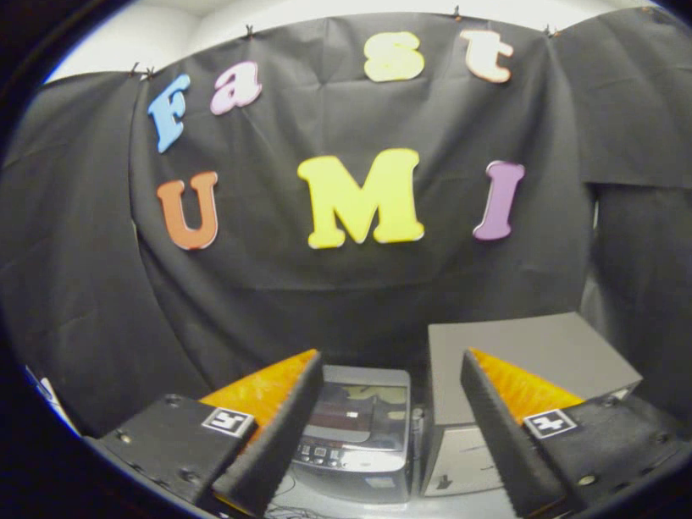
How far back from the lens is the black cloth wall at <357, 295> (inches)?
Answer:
23.0 in.
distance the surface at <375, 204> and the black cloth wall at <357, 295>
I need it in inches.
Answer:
9.1 in.
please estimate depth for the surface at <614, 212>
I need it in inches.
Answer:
16.1 in.
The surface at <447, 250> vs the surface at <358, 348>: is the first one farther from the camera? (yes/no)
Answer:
No.
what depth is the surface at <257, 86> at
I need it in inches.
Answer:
16.1 in.
